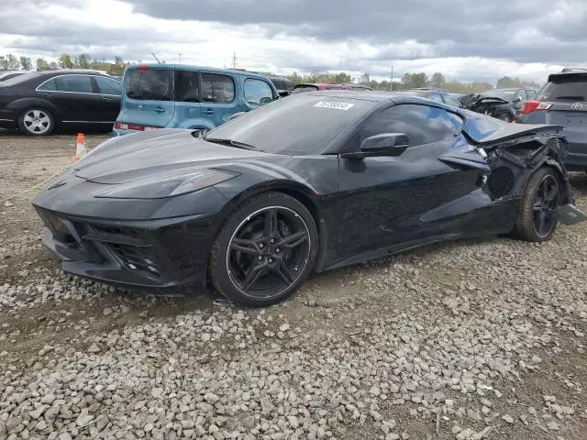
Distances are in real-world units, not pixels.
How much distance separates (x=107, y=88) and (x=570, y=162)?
29.8 feet

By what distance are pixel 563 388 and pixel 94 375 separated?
7.52 ft

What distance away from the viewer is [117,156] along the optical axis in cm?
338

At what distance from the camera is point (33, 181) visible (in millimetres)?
6062

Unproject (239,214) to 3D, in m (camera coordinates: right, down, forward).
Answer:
(-0.30, -0.03, 2.70)

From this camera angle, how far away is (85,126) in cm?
1062

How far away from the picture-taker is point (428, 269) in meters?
3.73

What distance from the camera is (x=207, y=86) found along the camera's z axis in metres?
7.75

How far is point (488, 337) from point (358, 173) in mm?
1272

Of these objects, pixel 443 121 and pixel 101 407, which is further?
pixel 443 121

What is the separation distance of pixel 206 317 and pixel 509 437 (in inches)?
63.5

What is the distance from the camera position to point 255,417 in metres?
2.09

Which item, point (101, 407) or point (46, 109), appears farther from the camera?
point (46, 109)

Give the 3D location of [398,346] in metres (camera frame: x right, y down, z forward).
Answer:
(0.58, 0.70, 2.70)

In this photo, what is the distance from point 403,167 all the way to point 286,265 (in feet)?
3.72

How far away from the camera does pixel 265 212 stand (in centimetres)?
281

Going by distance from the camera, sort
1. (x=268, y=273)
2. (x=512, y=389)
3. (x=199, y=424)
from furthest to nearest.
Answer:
(x=268, y=273), (x=512, y=389), (x=199, y=424)

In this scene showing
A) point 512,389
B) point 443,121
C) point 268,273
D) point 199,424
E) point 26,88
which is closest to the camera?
point 199,424

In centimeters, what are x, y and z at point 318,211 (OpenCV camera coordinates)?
(16, -5, 303)

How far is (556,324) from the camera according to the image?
3088mm

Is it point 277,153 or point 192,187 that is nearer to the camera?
point 192,187

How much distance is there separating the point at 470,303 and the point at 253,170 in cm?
170

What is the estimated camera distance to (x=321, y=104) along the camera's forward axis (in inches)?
147
